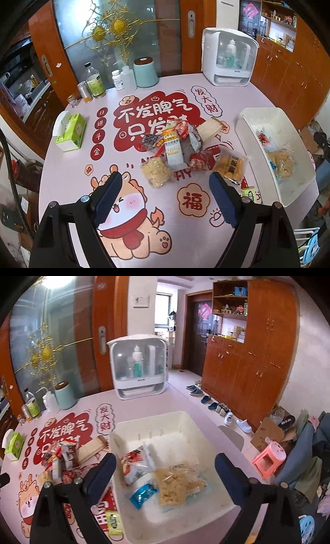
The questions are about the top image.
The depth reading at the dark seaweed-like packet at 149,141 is 14.3 inches.
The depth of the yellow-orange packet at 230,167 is 10.9 inches.
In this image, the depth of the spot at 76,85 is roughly 21.0 inches.
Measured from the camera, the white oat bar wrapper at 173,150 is 13.1 inches away.
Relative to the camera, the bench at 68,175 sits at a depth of 13.1 inches.
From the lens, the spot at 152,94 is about 21.2 inches away.
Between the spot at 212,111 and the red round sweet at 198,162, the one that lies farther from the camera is the spot at 212,111.
